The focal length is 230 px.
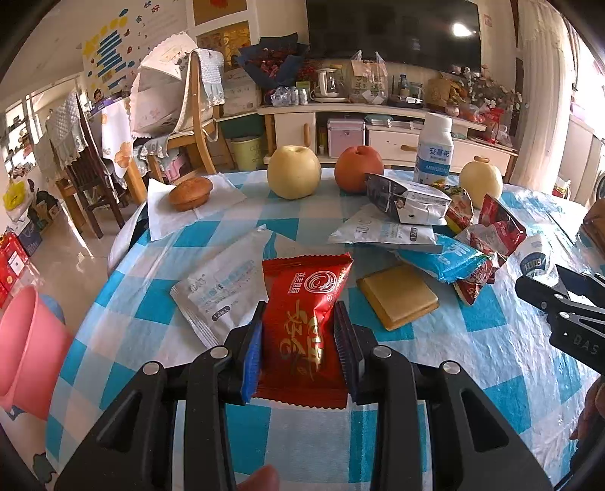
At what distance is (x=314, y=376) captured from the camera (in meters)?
0.084

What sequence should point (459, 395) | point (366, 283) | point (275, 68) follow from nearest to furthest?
point (459, 395) < point (366, 283) < point (275, 68)

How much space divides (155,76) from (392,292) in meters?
1.428

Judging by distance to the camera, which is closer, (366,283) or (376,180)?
(366,283)

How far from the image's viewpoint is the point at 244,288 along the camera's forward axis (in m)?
0.210

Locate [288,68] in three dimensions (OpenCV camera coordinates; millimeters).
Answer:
(-94, -1070, 1067)

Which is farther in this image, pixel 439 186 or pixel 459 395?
pixel 439 186

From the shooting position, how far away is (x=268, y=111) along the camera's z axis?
1182 millimetres

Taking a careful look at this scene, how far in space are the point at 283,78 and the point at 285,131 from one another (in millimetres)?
356

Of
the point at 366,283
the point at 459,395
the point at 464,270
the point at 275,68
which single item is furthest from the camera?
the point at 275,68

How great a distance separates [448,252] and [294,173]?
0.216 meters

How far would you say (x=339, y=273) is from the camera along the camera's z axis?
11.3 centimetres

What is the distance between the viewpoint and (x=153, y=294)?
0.220 m

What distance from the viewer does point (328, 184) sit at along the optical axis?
37.3cm

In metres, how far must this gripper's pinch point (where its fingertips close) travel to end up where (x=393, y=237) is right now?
0.107

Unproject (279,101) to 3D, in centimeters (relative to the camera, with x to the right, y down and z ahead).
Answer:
(-14.1, -84.8, 113.3)

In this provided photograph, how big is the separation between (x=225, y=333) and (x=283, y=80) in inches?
57.51

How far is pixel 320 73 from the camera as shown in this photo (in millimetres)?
1037

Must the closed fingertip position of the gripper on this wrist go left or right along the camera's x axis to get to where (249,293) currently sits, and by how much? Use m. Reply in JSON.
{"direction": "left", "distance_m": 0.050}

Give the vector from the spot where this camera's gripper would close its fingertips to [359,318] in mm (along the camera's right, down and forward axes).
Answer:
(48, 24, 61)

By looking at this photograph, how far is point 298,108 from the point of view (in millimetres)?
1150

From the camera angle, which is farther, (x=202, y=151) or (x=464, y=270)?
(x=202, y=151)

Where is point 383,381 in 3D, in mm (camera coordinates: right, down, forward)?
(26, 44, 65)

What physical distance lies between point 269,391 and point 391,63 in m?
1.745

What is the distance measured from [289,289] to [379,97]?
1.430 meters

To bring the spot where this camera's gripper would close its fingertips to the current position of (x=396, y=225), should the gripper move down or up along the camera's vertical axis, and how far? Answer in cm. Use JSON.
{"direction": "up", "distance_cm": 5.7}

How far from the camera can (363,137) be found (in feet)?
3.940
